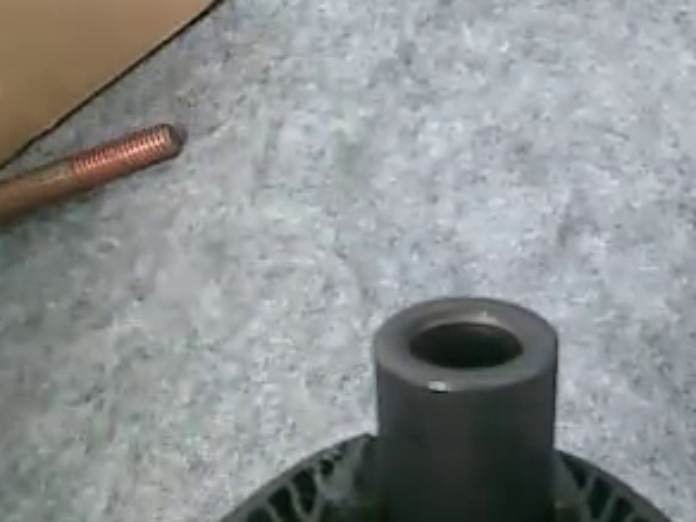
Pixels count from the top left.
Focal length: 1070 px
In the comparison between the held sleeve near column 463, row 415 and the spot at column 106, row 275, the closer to the camera is the held sleeve near column 463, row 415.
The camera sees the spot at column 687, row 311 at a depth of 22.7 cm.
The spot at column 678, row 492 and the spot at column 435, row 499 differ in depth, and the closer of them is the spot at column 435, row 499.
From the look of it, the spot at column 125, row 79 is 32.5 cm from the camera.
In this image, the depth of the spot at column 213, row 172 is roughly 29.7 cm.
Measured point to point, the spot at column 678, row 492 and the held sleeve near column 463, row 415 are 12.3 cm apart.
The distance from the camera to the spot at column 423, row 96 is 27.9 cm.
